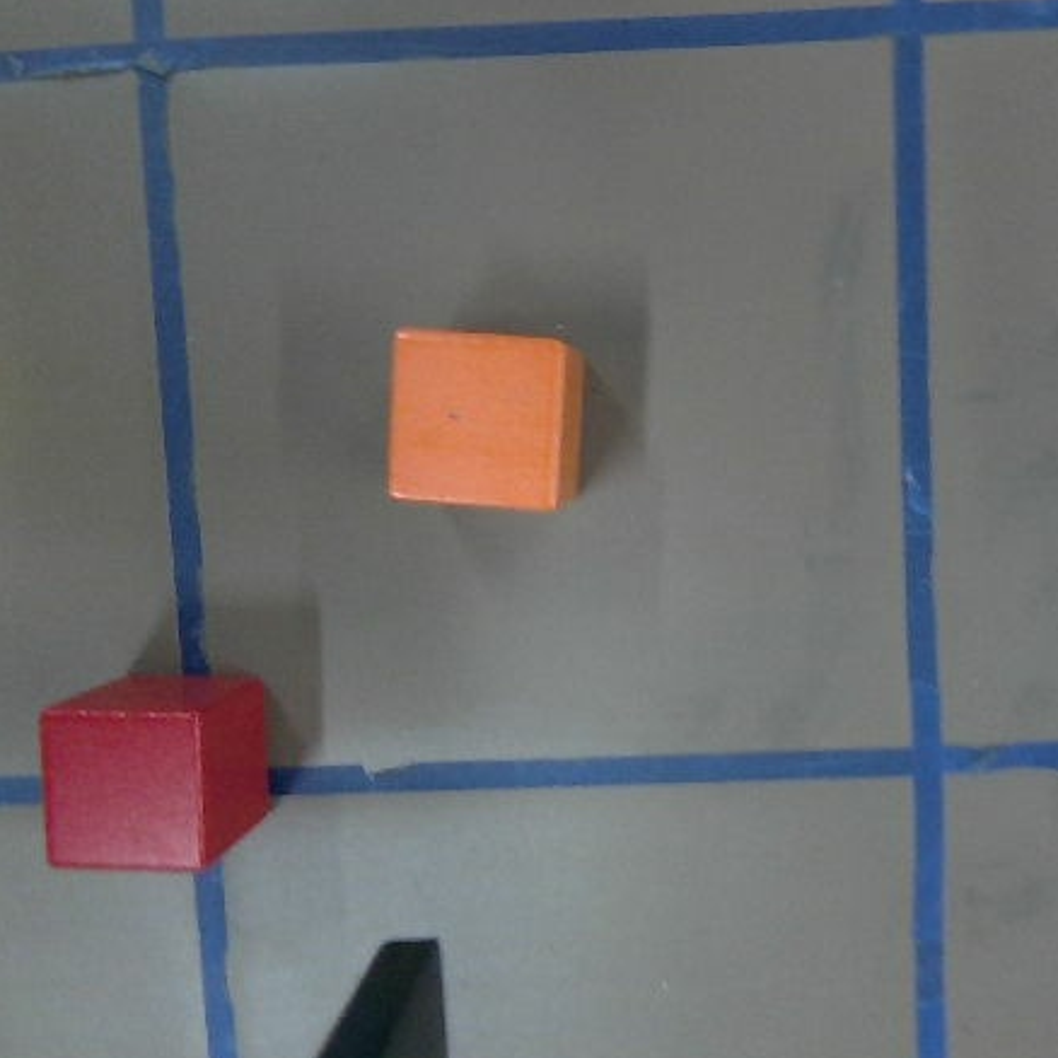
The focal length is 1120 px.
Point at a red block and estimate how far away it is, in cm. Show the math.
Position in the image: (153, 759)
Opposite edges: (155, 677), (155, 868)
Size in pixels = 868 - 677 = 191 px
Actual size ≈ 6.2 cm
Distance from the camera = focal length · actual size / size in pixels = 1120 · 6.2 / 191 = 36.4 cm
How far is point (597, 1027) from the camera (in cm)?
38.8
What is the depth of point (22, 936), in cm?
38.9
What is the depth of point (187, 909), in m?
0.39
